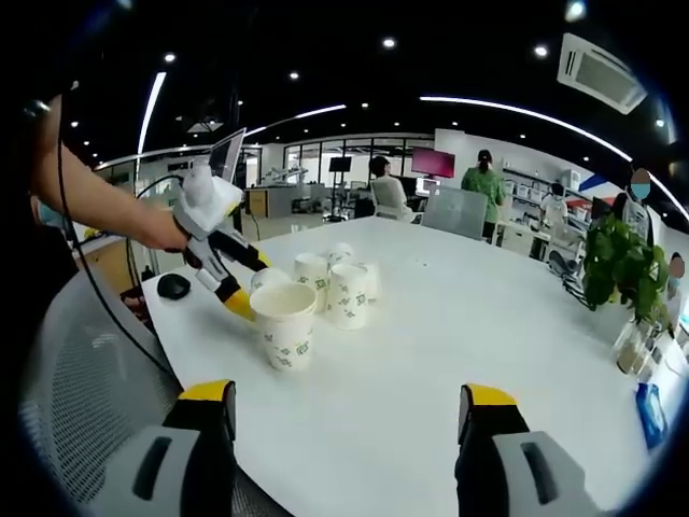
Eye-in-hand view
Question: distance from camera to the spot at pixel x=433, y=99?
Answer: roughly 2.66 m

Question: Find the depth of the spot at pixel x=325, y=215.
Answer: roughly 5.05 m

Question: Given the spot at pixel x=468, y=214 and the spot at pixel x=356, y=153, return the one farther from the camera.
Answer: the spot at pixel x=356, y=153

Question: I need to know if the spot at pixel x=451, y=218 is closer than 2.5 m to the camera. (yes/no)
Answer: yes

